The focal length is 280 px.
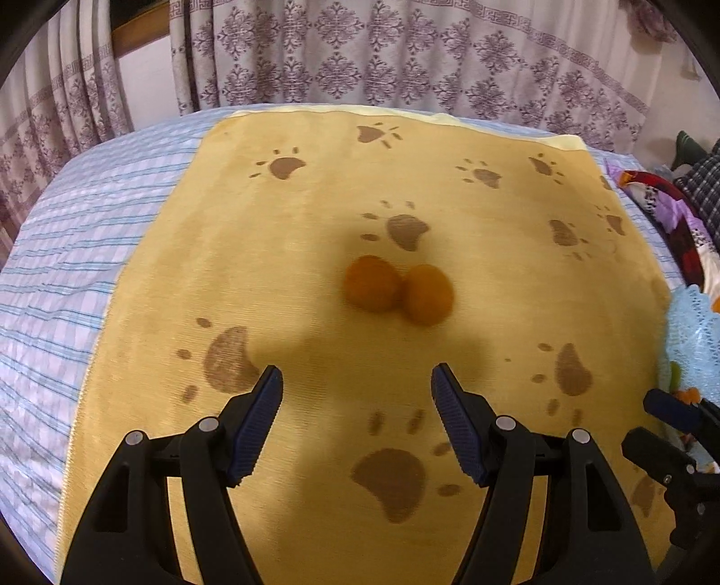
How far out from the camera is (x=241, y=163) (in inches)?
10.80

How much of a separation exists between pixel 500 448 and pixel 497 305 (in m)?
0.149

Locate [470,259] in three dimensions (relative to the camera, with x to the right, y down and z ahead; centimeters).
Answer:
(9.5, -3.1, 21.7)

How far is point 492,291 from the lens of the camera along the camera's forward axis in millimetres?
201

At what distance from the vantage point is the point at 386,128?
32.3 centimetres

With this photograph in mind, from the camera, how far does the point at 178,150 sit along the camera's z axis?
0.299 meters

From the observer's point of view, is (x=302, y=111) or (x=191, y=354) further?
(x=302, y=111)

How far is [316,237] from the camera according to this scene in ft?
0.710

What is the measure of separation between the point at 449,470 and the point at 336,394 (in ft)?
0.267

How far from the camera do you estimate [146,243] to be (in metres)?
0.208

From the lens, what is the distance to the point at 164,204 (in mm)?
243

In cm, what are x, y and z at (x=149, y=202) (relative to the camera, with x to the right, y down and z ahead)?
(-25.1, -11.5, 25.0)

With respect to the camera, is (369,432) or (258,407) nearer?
(258,407)

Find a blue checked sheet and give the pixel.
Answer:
[81,252]

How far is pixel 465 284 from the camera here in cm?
20.2

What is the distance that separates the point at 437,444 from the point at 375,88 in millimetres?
725

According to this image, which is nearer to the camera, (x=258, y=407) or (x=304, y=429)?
(x=258, y=407)

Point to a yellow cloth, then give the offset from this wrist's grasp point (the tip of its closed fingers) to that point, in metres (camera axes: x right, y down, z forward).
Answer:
(315, 180), offset (-0.042, -0.153, 0.130)

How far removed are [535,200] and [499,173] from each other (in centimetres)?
5.9
